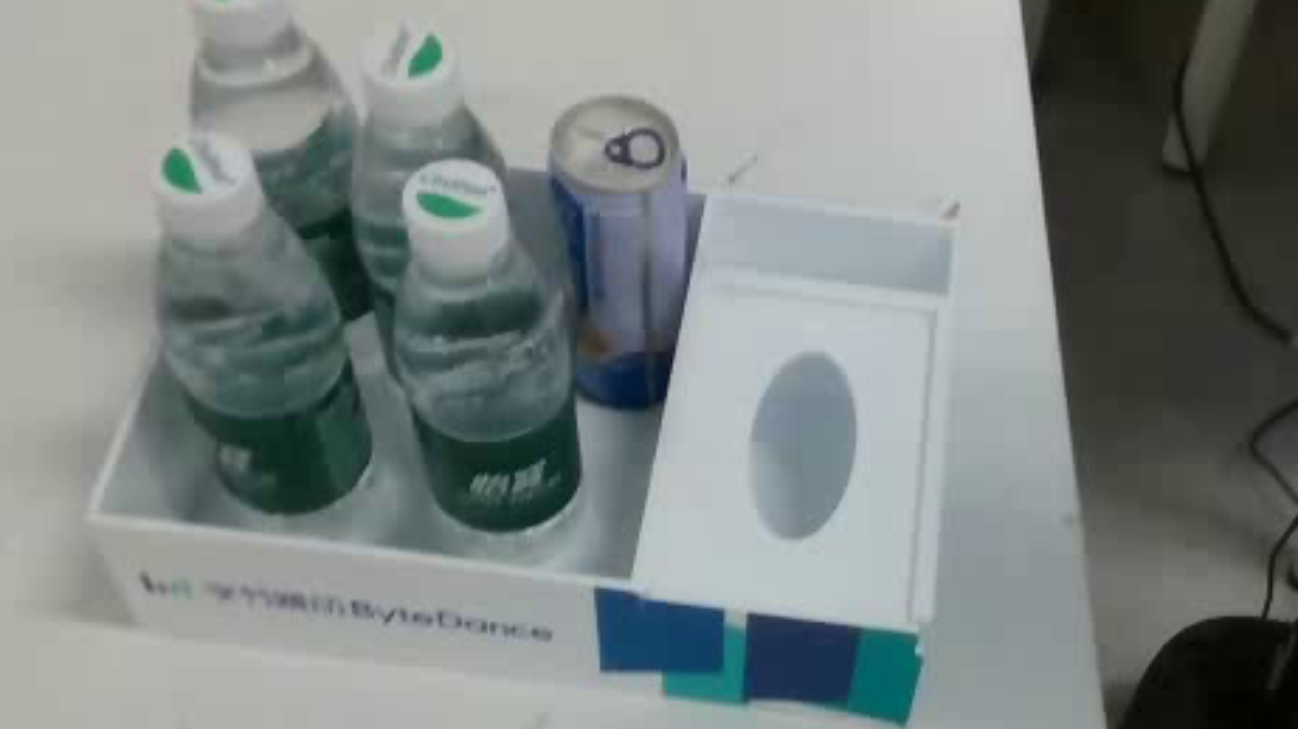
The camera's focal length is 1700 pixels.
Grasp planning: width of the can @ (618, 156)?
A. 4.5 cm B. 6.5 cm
A
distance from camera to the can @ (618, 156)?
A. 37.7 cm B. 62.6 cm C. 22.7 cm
B
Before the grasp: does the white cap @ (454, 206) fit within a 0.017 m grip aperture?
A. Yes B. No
B
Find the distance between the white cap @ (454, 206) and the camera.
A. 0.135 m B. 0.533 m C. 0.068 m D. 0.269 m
B
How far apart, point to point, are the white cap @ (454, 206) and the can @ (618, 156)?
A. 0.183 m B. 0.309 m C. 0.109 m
C
